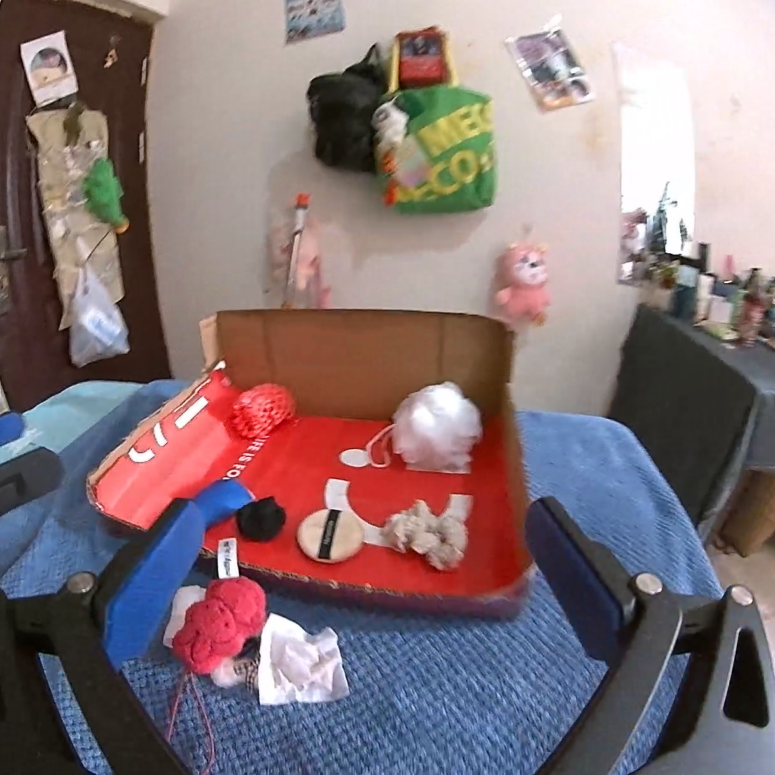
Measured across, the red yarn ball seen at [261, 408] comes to 5.6 cm.
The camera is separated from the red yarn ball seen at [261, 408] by 43.7 cm.
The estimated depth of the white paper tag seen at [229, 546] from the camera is 24.4 cm.
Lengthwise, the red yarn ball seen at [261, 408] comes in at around 7.8 cm.
